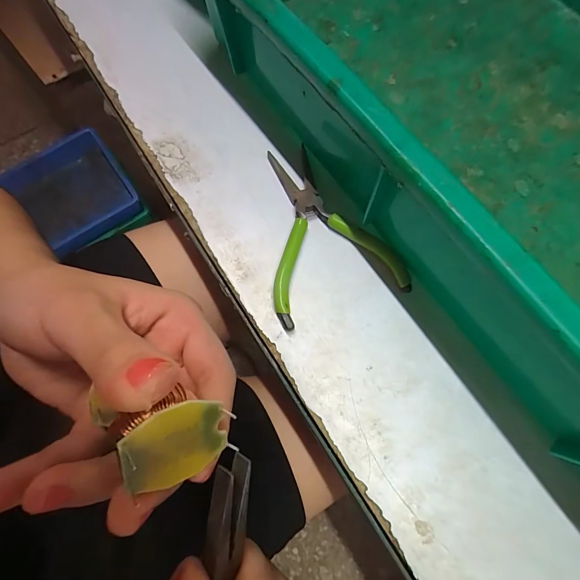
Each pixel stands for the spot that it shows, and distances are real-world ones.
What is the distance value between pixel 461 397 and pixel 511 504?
52 mm

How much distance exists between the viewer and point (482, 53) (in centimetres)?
24.4

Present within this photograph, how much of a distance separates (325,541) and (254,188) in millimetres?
873

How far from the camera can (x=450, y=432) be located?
166 millimetres

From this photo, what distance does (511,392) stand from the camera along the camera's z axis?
16.4 centimetres

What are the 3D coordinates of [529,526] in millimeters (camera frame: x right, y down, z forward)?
(115, 114, 152)

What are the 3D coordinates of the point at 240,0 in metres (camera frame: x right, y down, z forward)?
(-0.025, -0.144, 0.157)

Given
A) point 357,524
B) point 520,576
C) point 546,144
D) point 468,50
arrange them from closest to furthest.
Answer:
point 520,576 < point 546,144 < point 468,50 < point 357,524

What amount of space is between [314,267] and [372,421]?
0.09 metres

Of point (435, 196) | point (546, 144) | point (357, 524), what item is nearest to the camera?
point (435, 196)

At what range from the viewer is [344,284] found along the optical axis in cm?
19.0

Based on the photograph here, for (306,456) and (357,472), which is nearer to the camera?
(357,472)

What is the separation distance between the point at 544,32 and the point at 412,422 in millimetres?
322

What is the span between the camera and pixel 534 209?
20.6cm

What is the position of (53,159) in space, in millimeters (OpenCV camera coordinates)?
(-623, -342, 830)

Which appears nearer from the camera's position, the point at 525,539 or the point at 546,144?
the point at 525,539

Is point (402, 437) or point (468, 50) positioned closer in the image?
point (402, 437)

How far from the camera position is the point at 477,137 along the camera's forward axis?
22.0 cm

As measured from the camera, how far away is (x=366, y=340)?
18.0 centimetres

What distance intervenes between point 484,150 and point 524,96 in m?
0.06

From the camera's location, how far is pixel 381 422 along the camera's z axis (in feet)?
0.55

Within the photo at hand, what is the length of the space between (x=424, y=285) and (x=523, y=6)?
0.28 metres

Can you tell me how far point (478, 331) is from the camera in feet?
0.55
